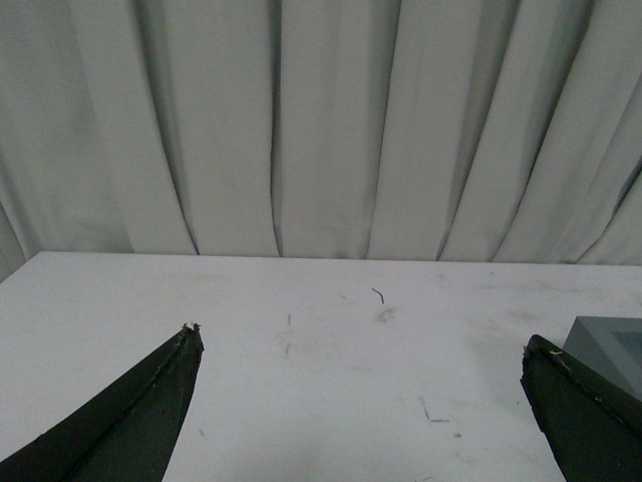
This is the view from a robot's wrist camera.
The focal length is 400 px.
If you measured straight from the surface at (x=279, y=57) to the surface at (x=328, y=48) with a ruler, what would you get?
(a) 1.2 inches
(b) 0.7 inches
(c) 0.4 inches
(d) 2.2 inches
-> d
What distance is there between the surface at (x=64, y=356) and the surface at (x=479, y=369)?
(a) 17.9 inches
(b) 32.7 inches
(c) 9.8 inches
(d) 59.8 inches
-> a
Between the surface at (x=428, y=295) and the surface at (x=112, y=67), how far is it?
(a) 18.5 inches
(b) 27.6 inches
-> a
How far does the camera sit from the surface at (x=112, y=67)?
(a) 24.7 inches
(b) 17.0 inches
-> b
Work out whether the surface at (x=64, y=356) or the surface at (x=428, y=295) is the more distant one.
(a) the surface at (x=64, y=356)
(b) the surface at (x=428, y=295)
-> b
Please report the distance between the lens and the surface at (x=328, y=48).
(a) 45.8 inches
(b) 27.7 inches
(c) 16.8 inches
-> c
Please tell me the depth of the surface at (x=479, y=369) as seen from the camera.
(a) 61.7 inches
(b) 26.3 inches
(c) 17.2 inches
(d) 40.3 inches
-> c
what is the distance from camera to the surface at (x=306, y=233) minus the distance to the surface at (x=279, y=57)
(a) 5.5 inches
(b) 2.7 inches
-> a
